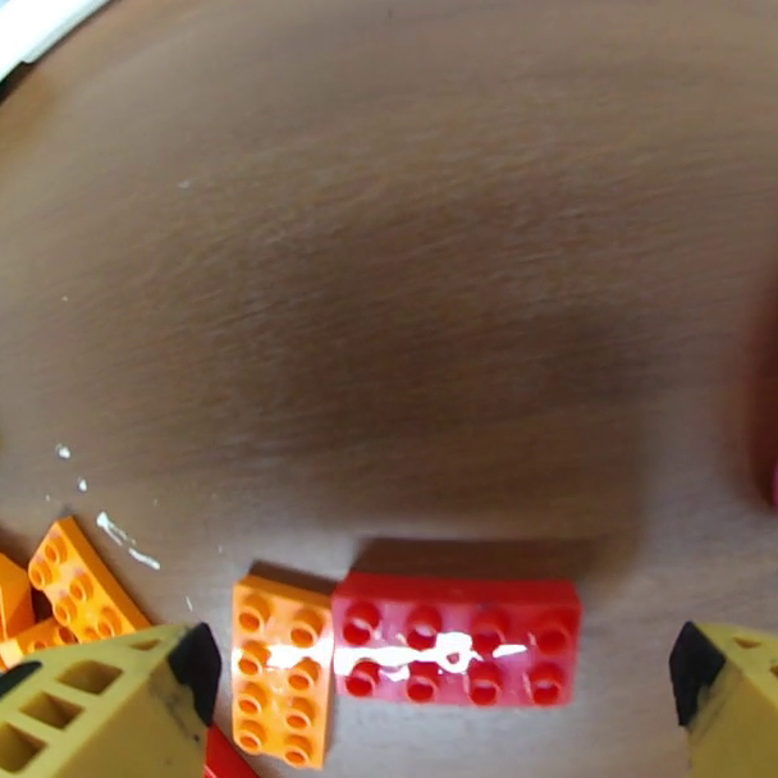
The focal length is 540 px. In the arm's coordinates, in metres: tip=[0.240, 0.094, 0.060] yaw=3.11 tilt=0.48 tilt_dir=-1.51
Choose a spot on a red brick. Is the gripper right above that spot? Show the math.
Red brick: pixel (460, 640)
Going straight down, the gripper lands at: (475, 591)
Error right in the image ~ -0.004 m
Error up in the image ~ -0.013 m
Image right, in the arm's axes = (cos(yaw), sin(yaw)) = (cos(3.11), sin(3.11)) = (-1.000, 0.032)
Image up, in the arm's axes = (-sin(yaw), cos(yaw)) = (-0.032, -1.000)
Move = error right * image right + error up * image up = -0.004 * (-1.000, 0.032) + (-0.013) * (-0.032, -1.000) = (0.004, 0.013) m
Target = tip + move = (0.240, 0.094) + (0.004, 0.013) = (0.244, 0.107) m
Length of the move = sqrt(0.004**2 + 0.013**2) = 0.014 m
Lined up (within 0.02 m)? 0.014 < 0.02, so yes
